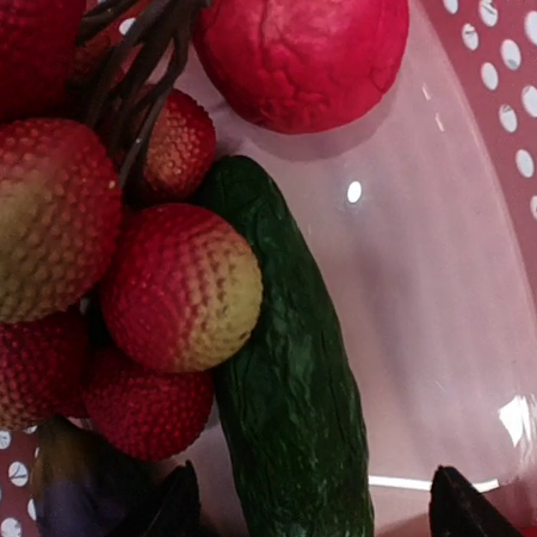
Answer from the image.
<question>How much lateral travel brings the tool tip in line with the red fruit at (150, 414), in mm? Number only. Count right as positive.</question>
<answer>-40</answer>
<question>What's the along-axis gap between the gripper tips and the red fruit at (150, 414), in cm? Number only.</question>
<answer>0.6</answer>
